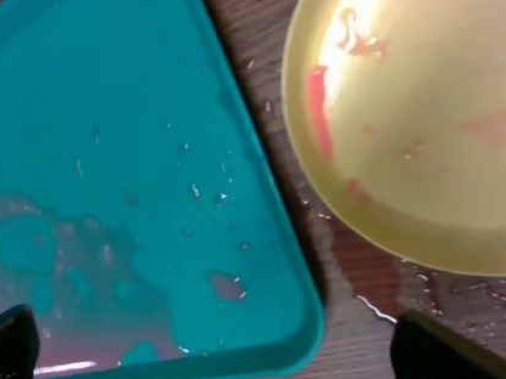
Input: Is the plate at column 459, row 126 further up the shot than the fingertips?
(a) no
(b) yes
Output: (b) yes
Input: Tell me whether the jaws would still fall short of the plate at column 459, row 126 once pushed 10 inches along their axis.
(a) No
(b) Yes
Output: (a) No
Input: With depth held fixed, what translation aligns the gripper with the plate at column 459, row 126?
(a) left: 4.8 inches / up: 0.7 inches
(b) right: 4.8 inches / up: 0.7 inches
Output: (b) right: 4.8 inches / up: 0.7 inches
